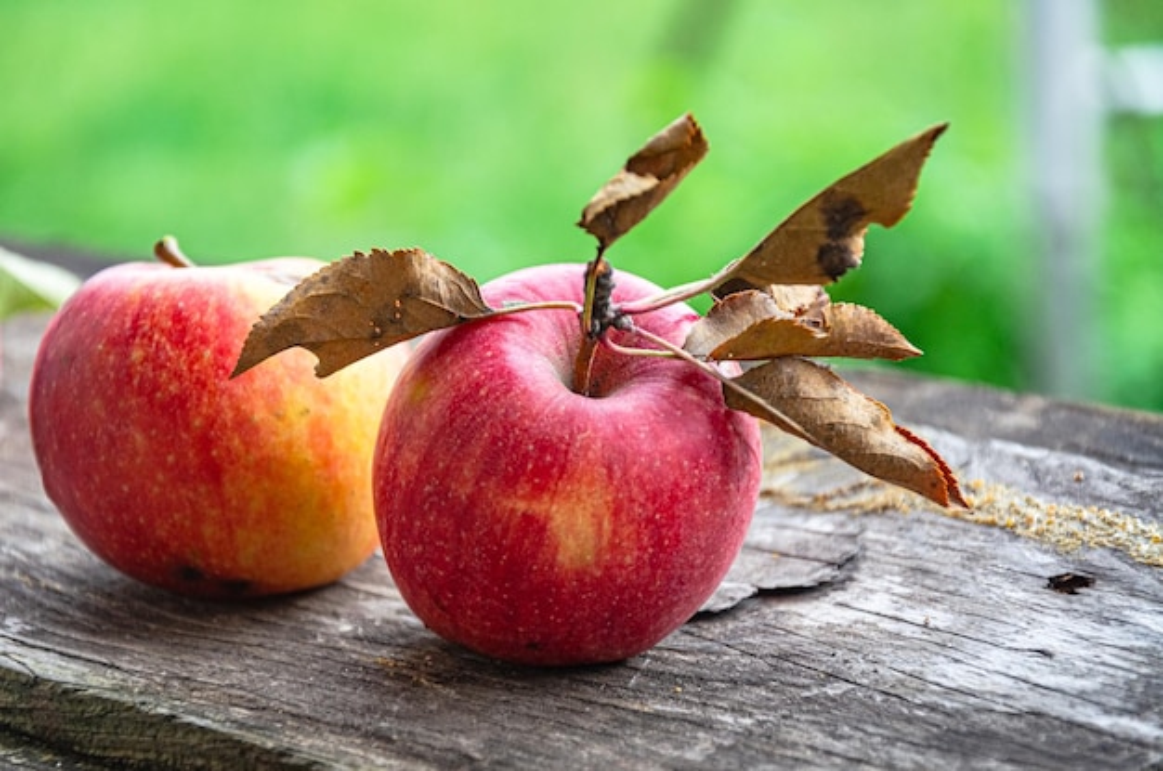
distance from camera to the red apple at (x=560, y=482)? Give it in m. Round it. roughly 0.44 metres
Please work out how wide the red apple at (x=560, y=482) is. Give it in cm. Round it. roughly 7 centimetres
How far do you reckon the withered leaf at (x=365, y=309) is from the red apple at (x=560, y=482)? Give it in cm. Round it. roughly 5 centimetres
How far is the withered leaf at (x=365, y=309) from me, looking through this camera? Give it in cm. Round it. roughly 45 centimetres
